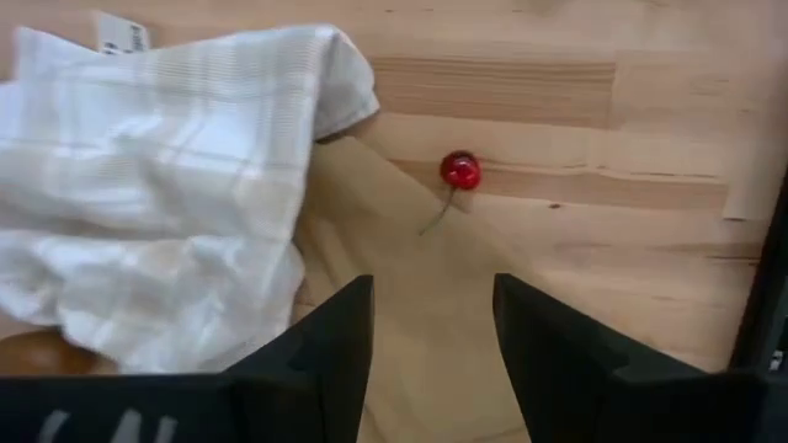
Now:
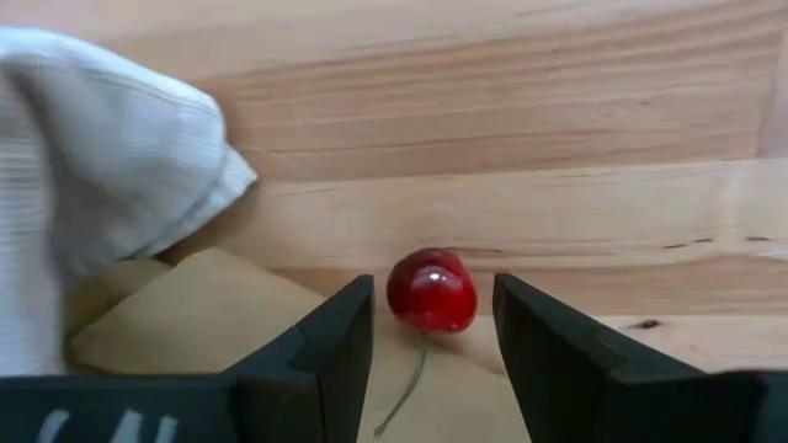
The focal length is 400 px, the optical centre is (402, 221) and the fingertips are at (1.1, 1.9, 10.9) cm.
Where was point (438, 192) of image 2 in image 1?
[466, 127]
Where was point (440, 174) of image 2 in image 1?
[468, 118]
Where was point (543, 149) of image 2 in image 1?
[514, 113]
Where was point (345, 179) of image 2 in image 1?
[423, 114]
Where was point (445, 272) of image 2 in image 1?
[469, 161]
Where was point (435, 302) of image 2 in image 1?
[462, 173]
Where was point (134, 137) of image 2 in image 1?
[348, 75]
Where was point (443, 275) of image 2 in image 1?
[467, 162]
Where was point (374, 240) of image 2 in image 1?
[433, 146]
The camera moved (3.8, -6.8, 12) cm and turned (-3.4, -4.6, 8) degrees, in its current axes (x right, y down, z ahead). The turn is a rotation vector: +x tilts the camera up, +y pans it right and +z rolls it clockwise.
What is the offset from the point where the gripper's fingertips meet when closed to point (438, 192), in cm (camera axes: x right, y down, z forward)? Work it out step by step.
In image 1: (466, 127)
Lens distortion: small
With the camera's turn undone = (466, 127) rotated by (3.4, 4.6, -8) degrees = (485, 89)
Shift in y = 89 - 192 = -103 px
Pixels from centre = 89 - 221 = -132 px
Depth = (focal length * move down - pixels from centre * move ahead) / shift = (400 * (-6.8) - (-132) * 12) / (-103) = (-2720 - (-1584)) / (-103) = -1136 / (-103) = 11.0 cm
Right of the camera = (x - centre x) * depth / focal length = (438 - 402) * 11.0 / 400 = 1.0 cm
Down from the camera = (y - centre y) * depth / focal length = (192 - 221) * 11.0 / 400 = -0.8 cm
From the fingertips = (right, down, depth) - fingertips = (1.0, -0.8, 11.0) - (1.1, 1.9, 10.9) = (-0.1, -2.7, 0.1) cm
Between the fingers? no
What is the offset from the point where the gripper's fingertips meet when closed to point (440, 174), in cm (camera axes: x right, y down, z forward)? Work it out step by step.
In image 1: (468, 118)
Lens distortion: small
With the camera's turn undone = (468, 118) rotated by (3.4, 4.6, -8) degrees = (486, 80)
Shift in y = 80 - 174 = -94 px
Pixels from centre = 80 - 221 = -141 px
Depth = (focal length * move down - pixels from centre * move ahead) / shift = (400 * (-6.8) - (-141) * 12) / (-94) = (-2720 - (-1692)) / (-94) = -1028 / (-94) = 10.9 cm
Right of the camera = (x - centre x) * depth / focal length = (440 - 402) * 10.9 / 400 = 1.0 cm
Down from the camera = (y - centre y) * depth / focal length = (174 - 221) * 10.9 / 400 = -1.3 cm
From the fingertips = (right, down, depth) - fingertips = (1.0, -1.3, 10.9) - (1.1, 1.9, 10.9) = (-0.1, -3.2, 0.0) cm
Between the fingers? no
